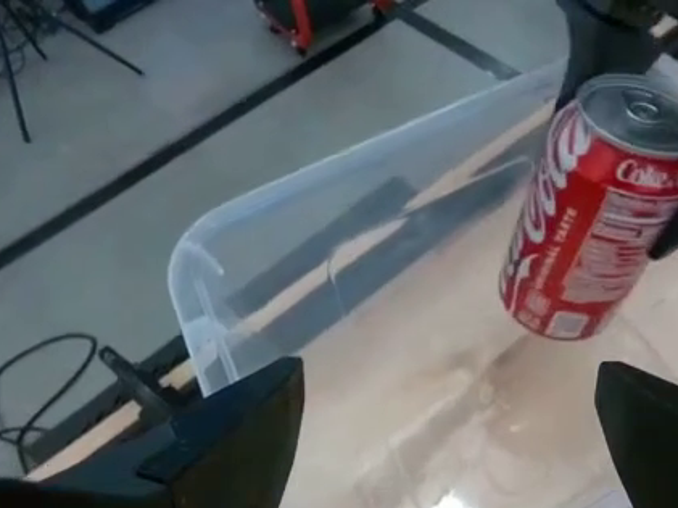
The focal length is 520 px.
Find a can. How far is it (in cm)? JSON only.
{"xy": [620, 168], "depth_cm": 19.3}
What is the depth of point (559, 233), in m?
0.221
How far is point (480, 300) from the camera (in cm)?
36.0
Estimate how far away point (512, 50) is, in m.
1.778
